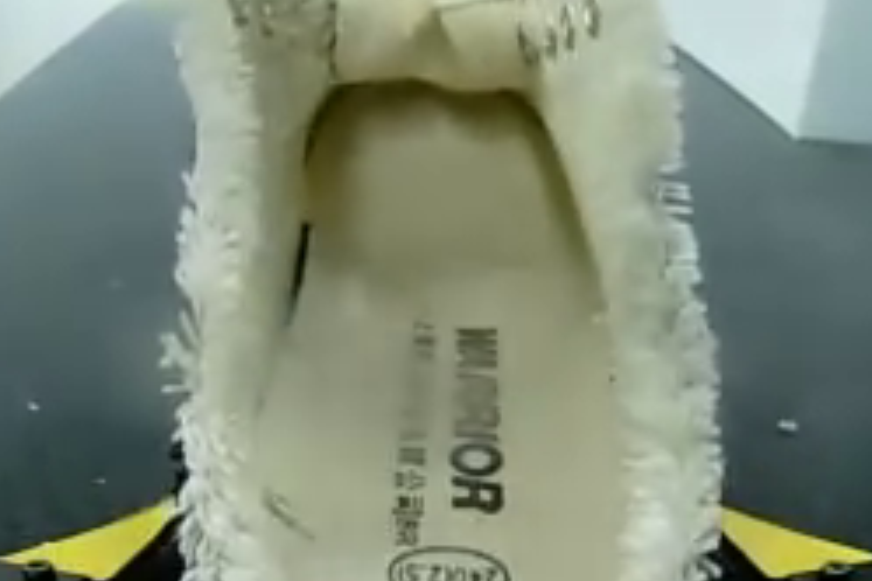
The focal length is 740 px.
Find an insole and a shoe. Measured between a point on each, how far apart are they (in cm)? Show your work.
Insole: at (436, 442), depth ≈ 12.7 cm
Shoe: at (446, 348), depth ≈ 14.3 cm
Gap in the image plane ≈ 1.5 cm
Depth gap = 14.3 − 12.7 = 1.6 cm
Straight-line distance = √(gap in the image plane² + depth gap²) = √(1.5² + 1.6²) = 2.2 cm
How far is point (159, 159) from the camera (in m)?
0.27
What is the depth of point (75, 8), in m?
1.40
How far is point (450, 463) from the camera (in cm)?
12.4
